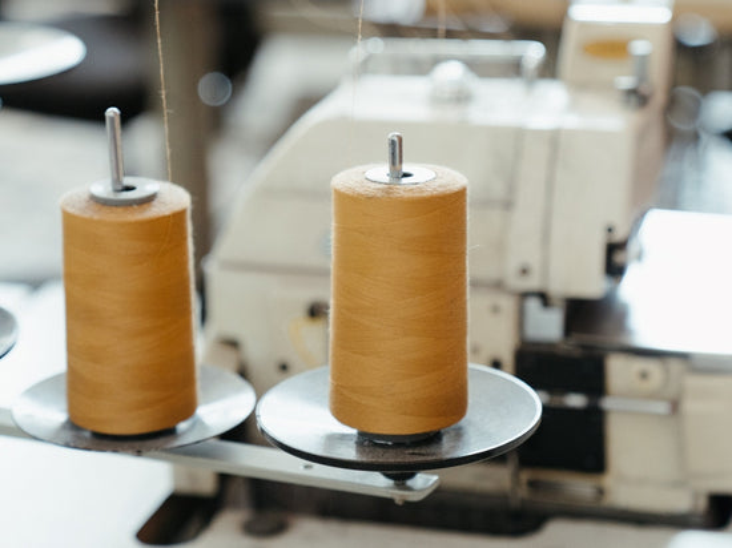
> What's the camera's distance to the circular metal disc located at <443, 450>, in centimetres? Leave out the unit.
81.4
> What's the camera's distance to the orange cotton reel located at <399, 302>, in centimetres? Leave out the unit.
78.9
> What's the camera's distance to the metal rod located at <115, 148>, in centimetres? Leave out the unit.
82.1
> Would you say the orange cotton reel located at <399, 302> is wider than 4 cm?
Yes.
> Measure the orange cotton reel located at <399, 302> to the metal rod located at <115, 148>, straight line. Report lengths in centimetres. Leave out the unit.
15.1
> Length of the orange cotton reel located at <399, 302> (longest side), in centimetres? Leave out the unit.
11.1
